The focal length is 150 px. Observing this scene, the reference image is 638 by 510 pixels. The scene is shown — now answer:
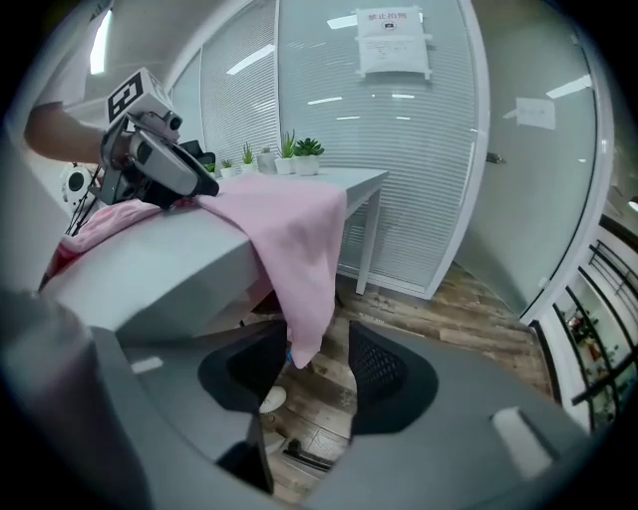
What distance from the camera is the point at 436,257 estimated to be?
75.8 cm

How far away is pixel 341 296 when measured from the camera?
38.45 inches

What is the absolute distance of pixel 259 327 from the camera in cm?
7.8

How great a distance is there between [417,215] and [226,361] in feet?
2.943

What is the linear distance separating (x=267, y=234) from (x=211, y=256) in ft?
0.092

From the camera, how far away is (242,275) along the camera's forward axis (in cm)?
7.0

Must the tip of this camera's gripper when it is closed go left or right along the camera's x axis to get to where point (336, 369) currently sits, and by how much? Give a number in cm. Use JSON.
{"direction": "right", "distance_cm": 8.3}

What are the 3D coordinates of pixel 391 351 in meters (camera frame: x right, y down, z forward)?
(0.032, 0.046, 0.056)

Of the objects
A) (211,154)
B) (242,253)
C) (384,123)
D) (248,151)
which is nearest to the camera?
(242,253)

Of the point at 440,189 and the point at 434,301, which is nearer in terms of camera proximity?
the point at 440,189

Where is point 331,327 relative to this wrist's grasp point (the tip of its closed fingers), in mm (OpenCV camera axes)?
(70, 389, 687)

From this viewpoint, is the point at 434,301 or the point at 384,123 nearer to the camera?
the point at 384,123

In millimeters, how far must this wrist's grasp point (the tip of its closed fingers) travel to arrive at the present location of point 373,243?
791

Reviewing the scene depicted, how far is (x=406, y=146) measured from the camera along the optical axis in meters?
0.582

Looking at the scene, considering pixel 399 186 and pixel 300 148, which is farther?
pixel 399 186

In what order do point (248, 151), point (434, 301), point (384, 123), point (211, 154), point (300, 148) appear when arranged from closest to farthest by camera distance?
point (300, 148) → point (248, 151) → point (384, 123) → point (434, 301) → point (211, 154)

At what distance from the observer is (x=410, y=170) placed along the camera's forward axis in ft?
2.066

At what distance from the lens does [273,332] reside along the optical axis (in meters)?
0.077

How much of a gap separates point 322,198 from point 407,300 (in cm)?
103.3

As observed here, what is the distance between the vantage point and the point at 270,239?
2.93 inches

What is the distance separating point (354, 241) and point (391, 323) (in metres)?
0.551

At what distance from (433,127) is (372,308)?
102.9cm

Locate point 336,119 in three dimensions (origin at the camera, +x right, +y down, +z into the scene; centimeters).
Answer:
(8.6, -69.5, 65.4)

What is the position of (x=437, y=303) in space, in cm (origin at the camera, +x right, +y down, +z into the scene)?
(79.1, 36.7, 83.9)

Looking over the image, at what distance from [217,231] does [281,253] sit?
4.0cm

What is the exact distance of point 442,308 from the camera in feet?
2.620

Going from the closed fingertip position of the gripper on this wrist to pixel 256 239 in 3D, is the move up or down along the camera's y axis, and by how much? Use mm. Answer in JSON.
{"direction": "up", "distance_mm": 58}
